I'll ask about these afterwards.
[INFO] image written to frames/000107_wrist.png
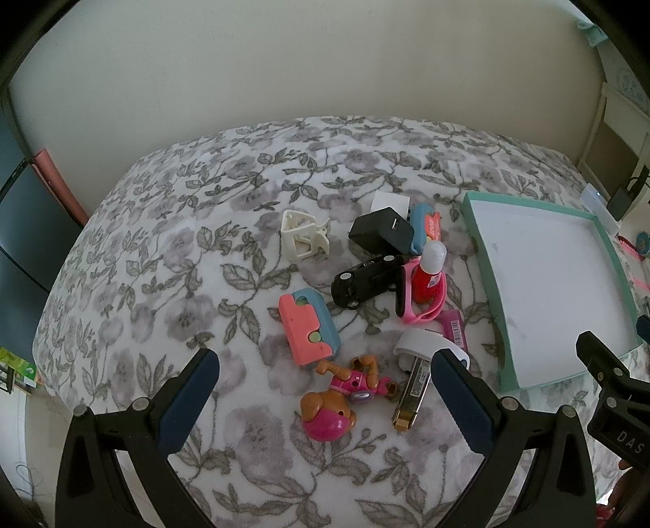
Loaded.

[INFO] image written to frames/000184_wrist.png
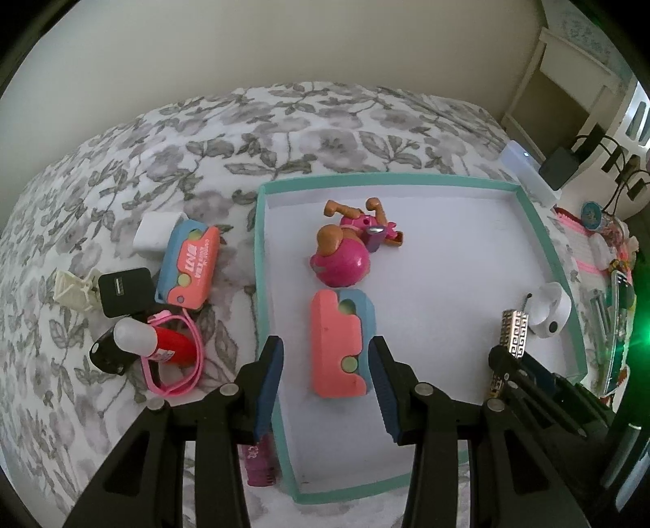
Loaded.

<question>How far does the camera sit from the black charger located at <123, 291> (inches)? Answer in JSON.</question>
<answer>{"estimate_in": 5.3}</answer>
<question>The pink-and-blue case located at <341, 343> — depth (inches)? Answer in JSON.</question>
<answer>{"estimate_in": 6.0}</answer>
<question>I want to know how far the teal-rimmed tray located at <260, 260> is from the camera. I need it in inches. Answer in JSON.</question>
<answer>{"estimate_in": 6.5}</answer>
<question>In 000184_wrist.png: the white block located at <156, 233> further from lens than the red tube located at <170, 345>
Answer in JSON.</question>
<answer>{"estimate": true}</answer>
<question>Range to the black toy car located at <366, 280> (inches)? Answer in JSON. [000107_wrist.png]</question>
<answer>{"estimate_in": 8.9}</answer>
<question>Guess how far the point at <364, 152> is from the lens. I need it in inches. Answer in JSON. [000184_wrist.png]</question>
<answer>{"estimate_in": 10.0}</answer>
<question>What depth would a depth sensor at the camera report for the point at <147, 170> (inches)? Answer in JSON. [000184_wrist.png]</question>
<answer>{"estimate_in": 9.5}</answer>
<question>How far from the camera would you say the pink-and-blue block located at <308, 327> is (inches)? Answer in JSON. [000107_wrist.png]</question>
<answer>{"estimate_in": 8.4}</answer>
